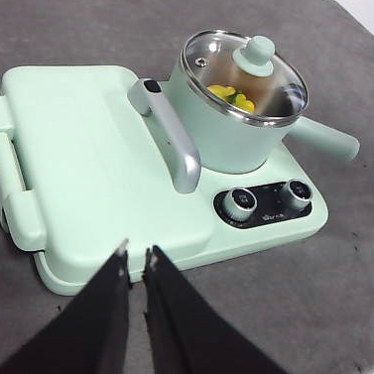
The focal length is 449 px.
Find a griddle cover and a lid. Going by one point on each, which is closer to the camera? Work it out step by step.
Griddle cover: at (82, 148), depth ≈ 44.4 cm
Lid: at (245, 76), depth ≈ 49.7 cm
Comparison: 44.4 < 49.7
Closer: griddle cover
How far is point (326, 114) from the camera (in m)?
0.780
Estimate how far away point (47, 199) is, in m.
0.396
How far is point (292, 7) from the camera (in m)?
1.030
